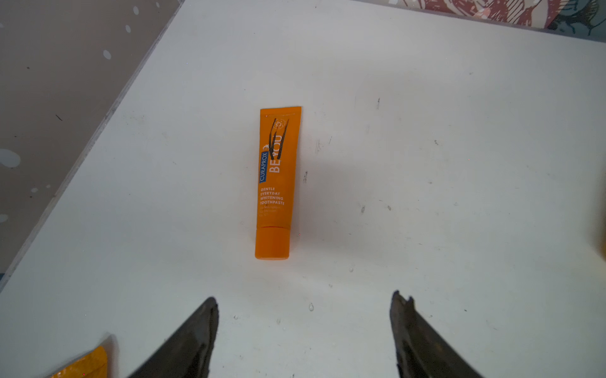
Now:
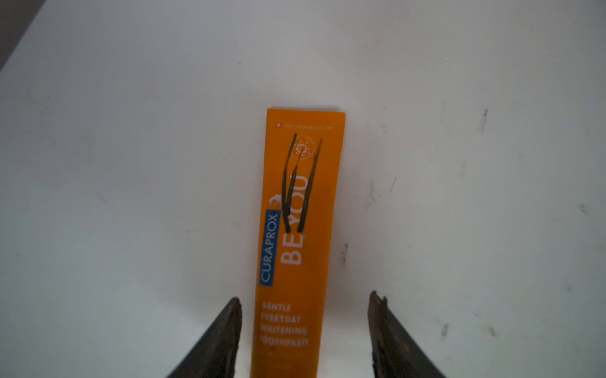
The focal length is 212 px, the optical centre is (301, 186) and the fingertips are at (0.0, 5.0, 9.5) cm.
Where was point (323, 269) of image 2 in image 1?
[291, 175]
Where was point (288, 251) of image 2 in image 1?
[272, 167]
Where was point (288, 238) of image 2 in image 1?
[272, 161]
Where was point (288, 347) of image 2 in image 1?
[273, 203]
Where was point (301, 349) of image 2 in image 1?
[280, 205]
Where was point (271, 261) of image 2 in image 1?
[264, 172]
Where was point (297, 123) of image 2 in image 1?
[276, 114]
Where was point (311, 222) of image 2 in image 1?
[284, 154]
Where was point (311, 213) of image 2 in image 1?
[284, 150]
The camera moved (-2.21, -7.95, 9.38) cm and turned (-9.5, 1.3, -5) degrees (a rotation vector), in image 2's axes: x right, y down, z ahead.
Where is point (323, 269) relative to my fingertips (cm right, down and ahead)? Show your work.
Same point in image 1: (291, 175)
Lens distortion: small
Corrected for the turn = (291, 175) rotated by (9.5, -1.3, 5) degrees = (288, 138)
Shift in y = 138 - 269 = -131 px
Pixels from centre = 138 - 186 = -48 px
Depth = (focal length * move down - pixels from centre * move ahead) / shift = (212 * (-7.95) - (-48) * 9.38) / (-131) = (-1685.4 - (-450.24)) / (-131) = -1235.16 / (-131) = 9.4 cm
Right of the camera ≈ 1.0 cm
Down from the camera ≈ 3.5 cm
From the fingertips = (right, down, depth) - fingertips = (1.0, 3.5, 9.4) - (0.0, 5.0, 9.5) = (1.0, -1.5, -0.1) cm
Is that point where the fingertips would close? maybe
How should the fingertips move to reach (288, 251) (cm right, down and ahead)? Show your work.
Same point in image 1: (272, 167)
Lens distortion: small
Corrected for the turn = (272, 167) rotated by (9.5, -1.3, 5) degrees = (270, 128)
Shift in y = 128 - 251 = -123 px
Pixels from centre = 128 - 186 = -58 px
Depth = (focal length * move down - pixels from centre * move ahead) / shift = (212 * (-7.95) - (-58) * 9.38) / (-123) = (-1685.4 - (-544.04)) / (-123) = -1141.36 / (-123) = 9.3 cm
Right of the camera ≈ -0.6 cm
Down from the camera ≈ 2.7 cm
From the fingertips = (right, down, depth) - fingertips = (-0.6, 2.7, 9.3) - (0.0, 5.0, 9.5) = (-0.6, -2.3, -0.2) cm
Is that point where the fingertips would close? no
